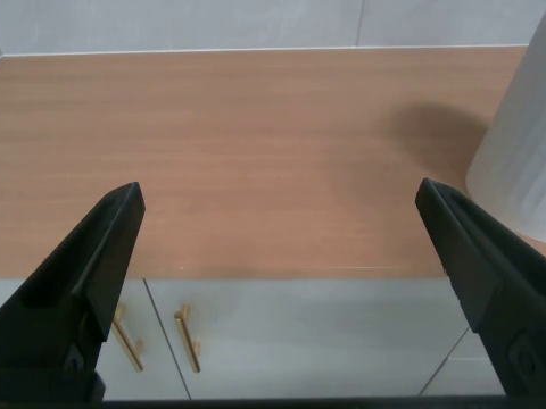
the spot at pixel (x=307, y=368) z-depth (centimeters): 56.0
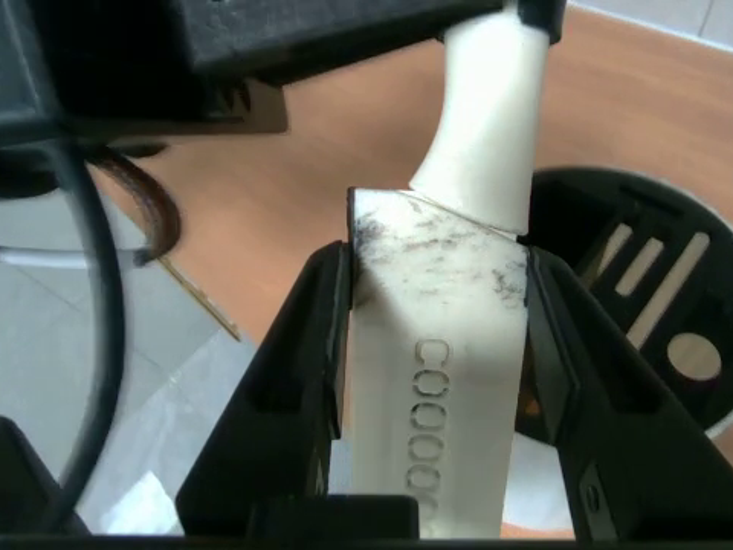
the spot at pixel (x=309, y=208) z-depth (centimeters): 55.6
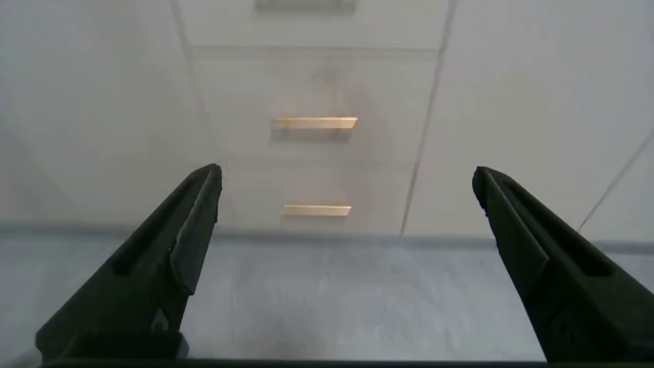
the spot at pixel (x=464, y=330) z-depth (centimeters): 74.7
